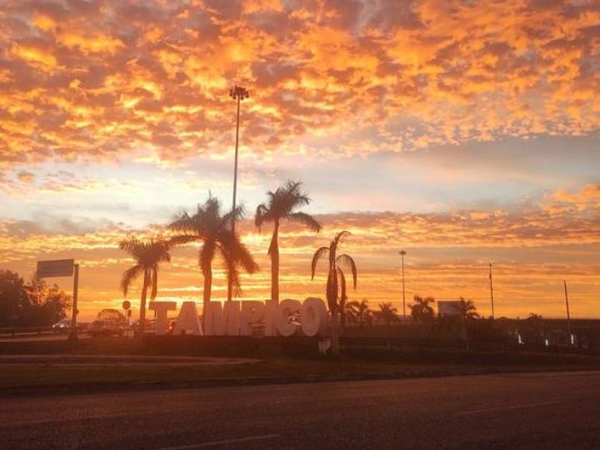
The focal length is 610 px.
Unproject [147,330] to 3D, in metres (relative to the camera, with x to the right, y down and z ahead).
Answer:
(-16.65, 11.47, 66.09)

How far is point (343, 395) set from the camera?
51.9 ft

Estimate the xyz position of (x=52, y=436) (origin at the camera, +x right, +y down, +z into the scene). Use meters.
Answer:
(-3.64, 3.12, 8.90)

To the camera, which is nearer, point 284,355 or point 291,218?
point 284,355

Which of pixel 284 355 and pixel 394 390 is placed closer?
pixel 394 390

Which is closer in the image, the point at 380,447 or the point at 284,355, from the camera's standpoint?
the point at 380,447

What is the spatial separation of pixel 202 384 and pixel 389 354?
65.5ft

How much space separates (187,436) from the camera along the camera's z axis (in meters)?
9.00

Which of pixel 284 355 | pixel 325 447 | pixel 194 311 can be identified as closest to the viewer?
pixel 325 447

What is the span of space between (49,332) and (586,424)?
233 feet

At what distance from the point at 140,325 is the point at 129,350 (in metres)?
13.7

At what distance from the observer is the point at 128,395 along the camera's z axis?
1528cm

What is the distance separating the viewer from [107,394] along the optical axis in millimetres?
15835

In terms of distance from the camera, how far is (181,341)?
39.0 metres

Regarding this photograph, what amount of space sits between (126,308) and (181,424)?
178 ft

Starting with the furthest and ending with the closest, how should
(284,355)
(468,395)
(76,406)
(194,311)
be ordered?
1. (194,311)
2. (284,355)
3. (468,395)
4. (76,406)

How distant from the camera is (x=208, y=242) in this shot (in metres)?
43.2

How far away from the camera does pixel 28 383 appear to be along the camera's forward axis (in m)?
16.2

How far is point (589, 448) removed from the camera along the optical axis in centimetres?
868

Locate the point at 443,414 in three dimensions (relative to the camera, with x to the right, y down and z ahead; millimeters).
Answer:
(2796, 3699, 11985)

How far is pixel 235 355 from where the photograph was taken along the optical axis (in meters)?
35.4

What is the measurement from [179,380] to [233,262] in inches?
966

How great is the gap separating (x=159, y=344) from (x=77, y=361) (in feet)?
36.5
